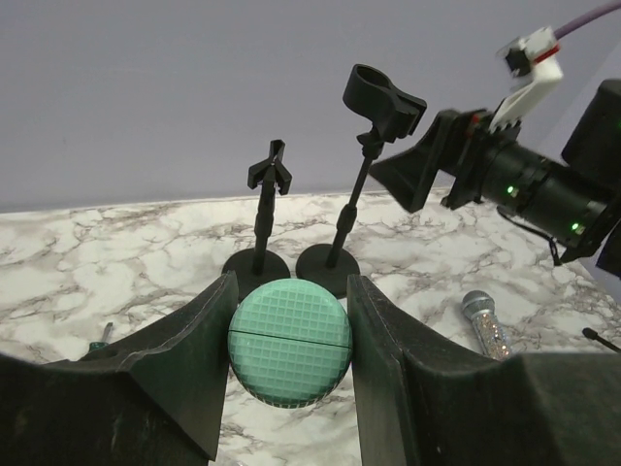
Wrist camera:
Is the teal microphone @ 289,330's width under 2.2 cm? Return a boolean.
False
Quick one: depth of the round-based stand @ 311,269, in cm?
About 63 cm
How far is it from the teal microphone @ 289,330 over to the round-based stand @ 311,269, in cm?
About 52 cm
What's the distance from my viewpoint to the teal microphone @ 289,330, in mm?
About 109 mm
